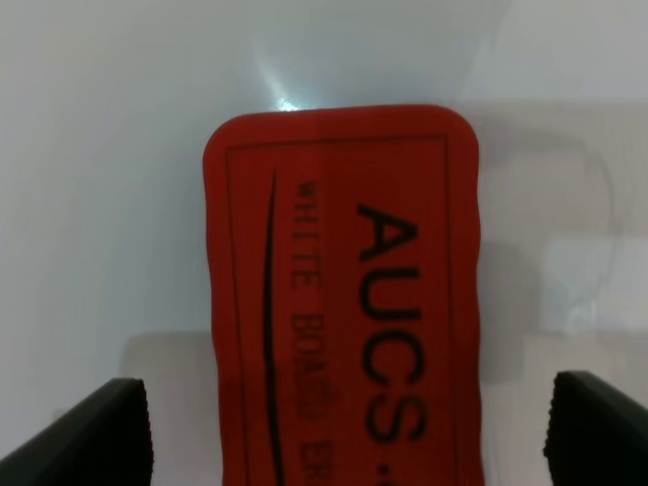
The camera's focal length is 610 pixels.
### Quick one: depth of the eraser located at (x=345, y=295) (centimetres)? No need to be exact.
Somewhere near 12 centimetres.

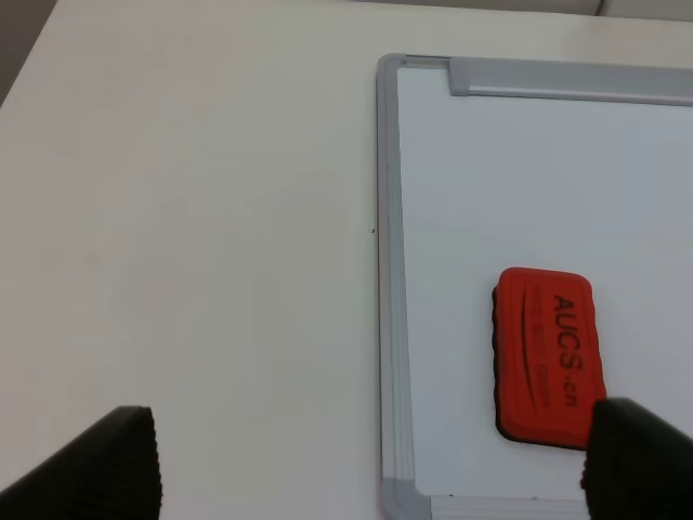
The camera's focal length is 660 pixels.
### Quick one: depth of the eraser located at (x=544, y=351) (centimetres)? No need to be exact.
Somewhere near 39 centimetres.

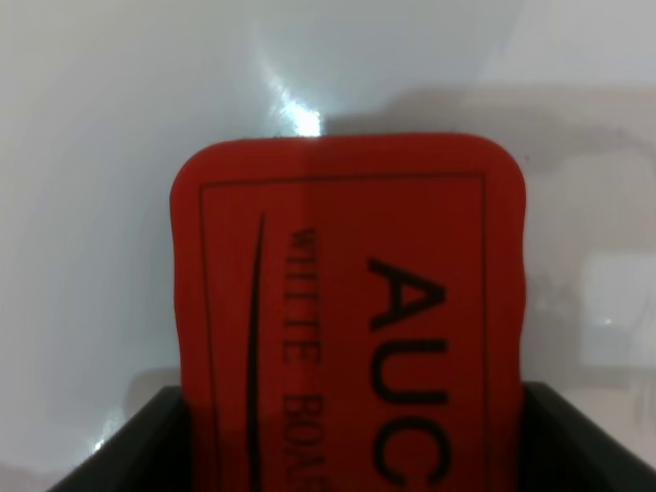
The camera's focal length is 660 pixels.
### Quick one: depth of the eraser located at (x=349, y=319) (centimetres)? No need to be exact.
Somewhere near 10 centimetres.

